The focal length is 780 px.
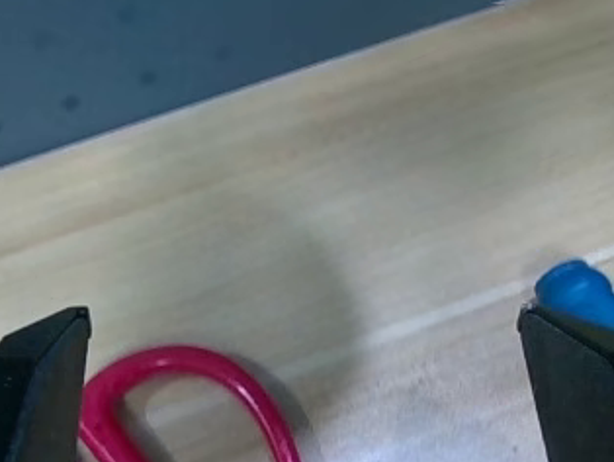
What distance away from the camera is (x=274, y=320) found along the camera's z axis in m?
0.205

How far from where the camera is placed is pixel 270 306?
20.7cm

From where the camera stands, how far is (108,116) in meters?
0.231

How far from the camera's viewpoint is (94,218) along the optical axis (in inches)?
8.78

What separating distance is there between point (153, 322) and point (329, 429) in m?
0.056

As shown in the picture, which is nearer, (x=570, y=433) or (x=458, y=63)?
(x=570, y=433)

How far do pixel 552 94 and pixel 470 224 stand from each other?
55mm

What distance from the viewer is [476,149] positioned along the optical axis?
233 mm

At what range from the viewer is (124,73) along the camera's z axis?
0.722ft

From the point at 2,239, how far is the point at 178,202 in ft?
0.171

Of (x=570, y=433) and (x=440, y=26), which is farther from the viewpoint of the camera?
(x=440, y=26)

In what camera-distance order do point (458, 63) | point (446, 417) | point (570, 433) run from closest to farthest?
point (570, 433) < point (446, 417) < point (458, 63)

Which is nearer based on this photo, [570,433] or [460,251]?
[570,433]

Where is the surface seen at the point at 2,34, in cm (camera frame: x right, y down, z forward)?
(-7.7, -4.9, 19.6)

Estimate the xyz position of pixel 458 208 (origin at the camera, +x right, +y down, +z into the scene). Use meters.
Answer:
(0.043, -0.006, 0.222)

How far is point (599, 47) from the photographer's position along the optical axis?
0.828ft

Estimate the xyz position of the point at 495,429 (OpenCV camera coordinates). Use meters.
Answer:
(0.047, 0.049, 0.187)

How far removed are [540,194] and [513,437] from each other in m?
0.074

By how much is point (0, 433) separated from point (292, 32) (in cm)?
17.0

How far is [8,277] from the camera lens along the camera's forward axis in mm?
214

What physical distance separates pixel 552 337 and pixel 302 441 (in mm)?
86

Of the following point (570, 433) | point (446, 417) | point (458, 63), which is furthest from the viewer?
point (458, 63)

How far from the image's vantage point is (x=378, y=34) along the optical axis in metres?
0.249
